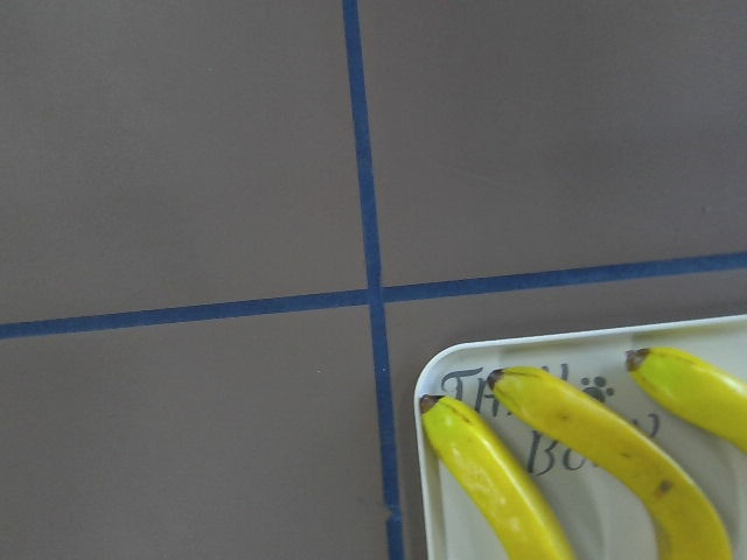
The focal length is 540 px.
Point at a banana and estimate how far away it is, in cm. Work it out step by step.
Position in the image: (494, 478)
Opposite edges: (470, 497), (519, 463)
Span in pixels = sqrt((519 - 470)**2 + (497 - 463)**2) = 60 px
Physical span ~ 3.4 cm
Distance from the camera = focal length * physical span / span in pixels = 540 * 3.4 / 60 = 30.6 cm
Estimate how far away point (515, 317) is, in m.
0.340
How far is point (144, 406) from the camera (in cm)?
35.5
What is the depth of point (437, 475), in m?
0.337
